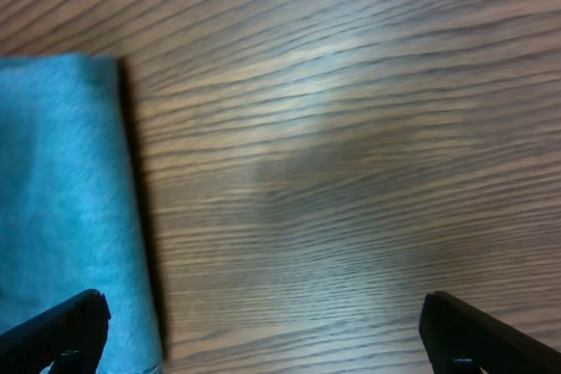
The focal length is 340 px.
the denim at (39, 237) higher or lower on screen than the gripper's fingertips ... higher
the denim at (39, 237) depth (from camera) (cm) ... 22.9
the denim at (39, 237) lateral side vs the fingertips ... left
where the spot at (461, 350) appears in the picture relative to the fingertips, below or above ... below
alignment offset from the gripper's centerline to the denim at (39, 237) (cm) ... left 15.4 and down 5.6
